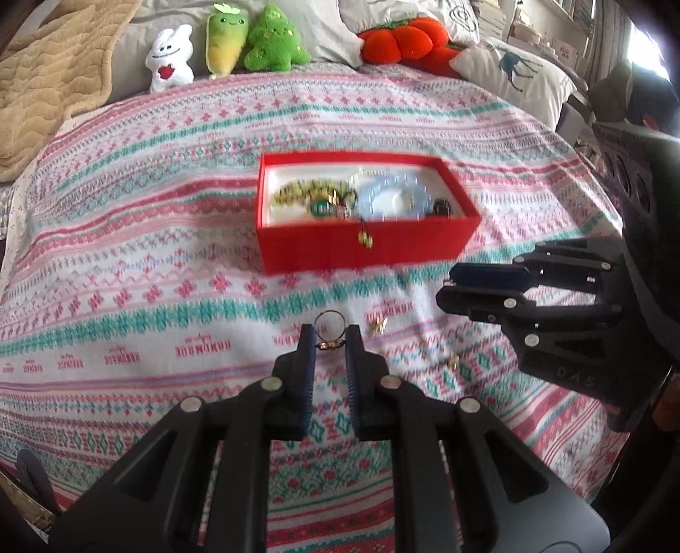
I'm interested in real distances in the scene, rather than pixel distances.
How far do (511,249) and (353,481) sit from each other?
0.27m

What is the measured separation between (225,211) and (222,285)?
8.9 cm

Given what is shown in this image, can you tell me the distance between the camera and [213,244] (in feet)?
0.66

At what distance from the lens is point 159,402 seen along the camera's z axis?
0.433ft

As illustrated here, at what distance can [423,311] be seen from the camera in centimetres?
19.6

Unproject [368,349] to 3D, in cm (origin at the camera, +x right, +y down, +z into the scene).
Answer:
(2.7, 5.6, 17.3)

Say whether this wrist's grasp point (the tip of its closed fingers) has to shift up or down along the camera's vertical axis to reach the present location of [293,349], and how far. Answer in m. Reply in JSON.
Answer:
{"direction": "down", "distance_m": 0.021}

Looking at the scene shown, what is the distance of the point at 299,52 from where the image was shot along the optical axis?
18.69 inches

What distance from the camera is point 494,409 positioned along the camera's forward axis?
0.14 meters

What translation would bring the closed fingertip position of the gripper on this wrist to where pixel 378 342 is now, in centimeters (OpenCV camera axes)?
(3.5, 1.8, 4.8)

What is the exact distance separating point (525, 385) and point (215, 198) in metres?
0.32

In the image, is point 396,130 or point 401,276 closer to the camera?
point 401,276

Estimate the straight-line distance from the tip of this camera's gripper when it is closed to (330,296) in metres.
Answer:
0.07

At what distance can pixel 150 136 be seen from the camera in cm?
29.5

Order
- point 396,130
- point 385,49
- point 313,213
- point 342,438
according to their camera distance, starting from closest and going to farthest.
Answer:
1. point 342,438
2. point 313,213
3. point 396,130
4. point 385,49

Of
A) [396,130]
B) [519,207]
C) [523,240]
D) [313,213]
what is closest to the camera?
[313,213]

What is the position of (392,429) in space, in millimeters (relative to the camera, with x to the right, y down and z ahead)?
(19, 47, 64)

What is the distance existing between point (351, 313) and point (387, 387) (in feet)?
0.38

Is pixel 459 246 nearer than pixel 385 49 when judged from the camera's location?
Yes

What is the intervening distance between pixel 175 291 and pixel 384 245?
0.16 m

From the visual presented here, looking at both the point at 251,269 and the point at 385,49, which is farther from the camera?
the point at 385,49

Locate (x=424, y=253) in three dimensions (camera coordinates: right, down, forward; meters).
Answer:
(0.082, -0.012, 0.213)

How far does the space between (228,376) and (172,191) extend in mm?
203

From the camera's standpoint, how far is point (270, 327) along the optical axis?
0.587 ft

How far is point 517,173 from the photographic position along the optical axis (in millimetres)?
345

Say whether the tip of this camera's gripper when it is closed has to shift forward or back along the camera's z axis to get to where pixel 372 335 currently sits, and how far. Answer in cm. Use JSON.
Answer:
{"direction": "forward", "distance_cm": 5.1}

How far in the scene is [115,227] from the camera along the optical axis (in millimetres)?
201
